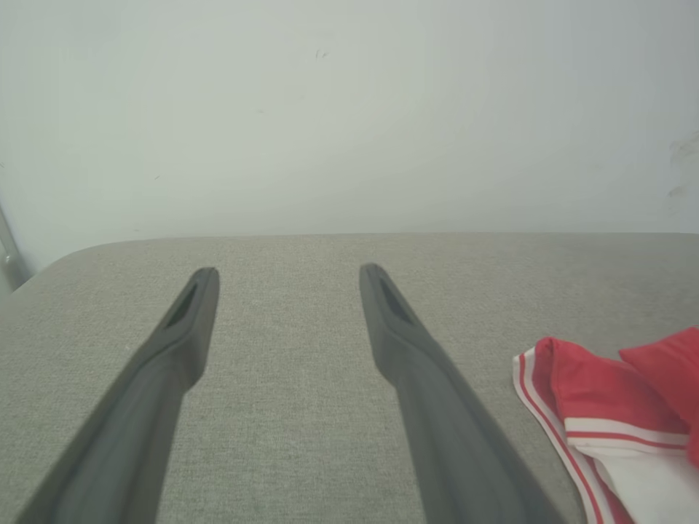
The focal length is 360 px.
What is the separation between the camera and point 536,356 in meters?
0.273

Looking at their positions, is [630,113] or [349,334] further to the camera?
[630,113]

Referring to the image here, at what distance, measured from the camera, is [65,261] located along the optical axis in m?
0.454

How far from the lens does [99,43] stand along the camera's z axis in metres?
0.523

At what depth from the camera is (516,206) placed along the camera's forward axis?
0.777 m

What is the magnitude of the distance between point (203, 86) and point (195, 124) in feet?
0.222

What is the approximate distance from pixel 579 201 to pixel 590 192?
0.026 metres

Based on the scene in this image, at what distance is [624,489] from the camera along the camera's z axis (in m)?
0.220

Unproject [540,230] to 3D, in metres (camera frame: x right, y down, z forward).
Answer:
(0.407, -0.069, 0.811)

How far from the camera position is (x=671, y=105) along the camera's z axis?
711 mm

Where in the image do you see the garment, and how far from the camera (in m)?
[599,393], 0.253 m

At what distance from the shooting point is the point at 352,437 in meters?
0.243

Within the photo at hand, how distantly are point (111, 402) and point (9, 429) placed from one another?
0.891 ft

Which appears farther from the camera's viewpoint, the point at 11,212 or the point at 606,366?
the point at 11,212

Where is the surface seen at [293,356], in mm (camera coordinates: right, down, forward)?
(-47, 79, 299)

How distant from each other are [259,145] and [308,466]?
1.841 feet

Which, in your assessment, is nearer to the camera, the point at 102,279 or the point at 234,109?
the point at 102,279

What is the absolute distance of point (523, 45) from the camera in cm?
62.0
